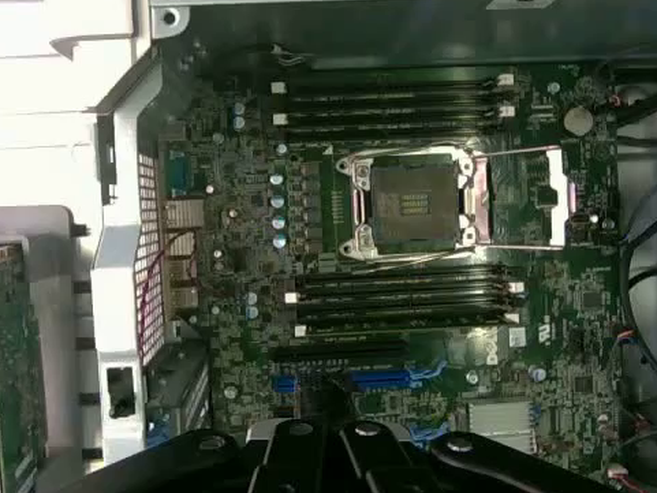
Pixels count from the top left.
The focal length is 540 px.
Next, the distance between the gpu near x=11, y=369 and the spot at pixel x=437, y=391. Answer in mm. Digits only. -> 269
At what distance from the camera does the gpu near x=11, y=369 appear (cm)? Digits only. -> 30.4
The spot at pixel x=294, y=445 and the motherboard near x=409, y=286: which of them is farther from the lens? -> motherboard near x=409, y=286
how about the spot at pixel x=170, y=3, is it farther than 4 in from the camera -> Yes.
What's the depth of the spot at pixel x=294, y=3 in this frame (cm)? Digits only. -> 20.7
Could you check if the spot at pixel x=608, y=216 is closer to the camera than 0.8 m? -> Yes.
